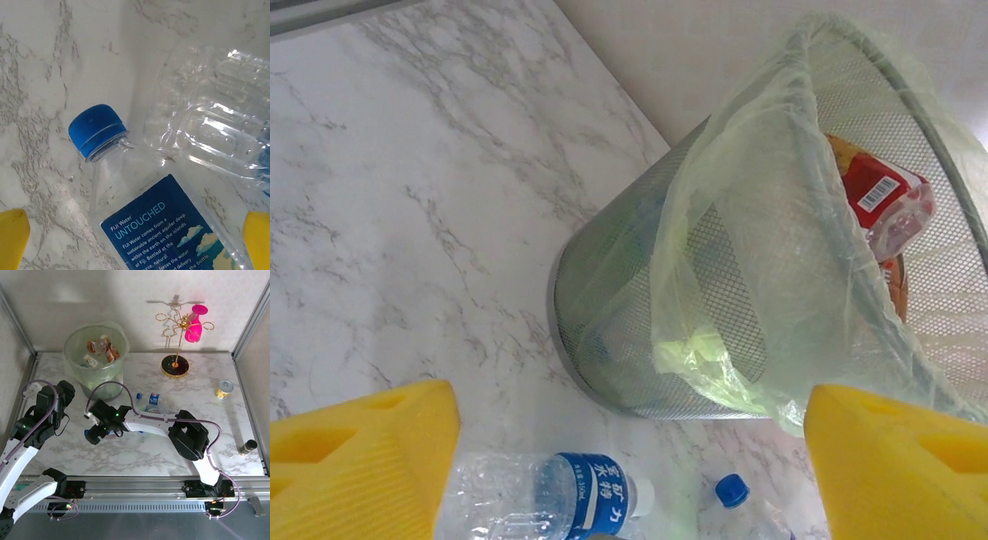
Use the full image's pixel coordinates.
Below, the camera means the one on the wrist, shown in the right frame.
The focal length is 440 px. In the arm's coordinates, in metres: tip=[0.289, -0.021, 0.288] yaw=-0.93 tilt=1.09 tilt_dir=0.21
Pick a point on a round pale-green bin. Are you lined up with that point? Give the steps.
Round pale-green bin: at (641, 292)
Going straight down, the gripper lands at: (374, 440)
Gap right in the image: about 0.128 m
Gap up in the image: about 0.101 m
Image right, in the arm's axes = (cos(yaw), sin(yaw)) = (cos(-0.93), sin(-0.93)) = (0.598, -0.802)
Image up, in the arm's axes = (-sin(yaw), cos(yaw)) = (0.802, 0.598)
Move = gap right * image right + gap up * image up = 0.128 * (0.598, -0.802) + 0.101 * (0.802, 0.598) = (0.158, -0.042) m
Target = tip + move = (0.289, -0.021) + (0.158, -0.042) = (0.447, -0.063) m
Length of the move = sqrt(0.158^2 + (-0.042)^2) = 0.163 m
Lined up (within 0.02 m)? 0.163 >= 0.02, so no
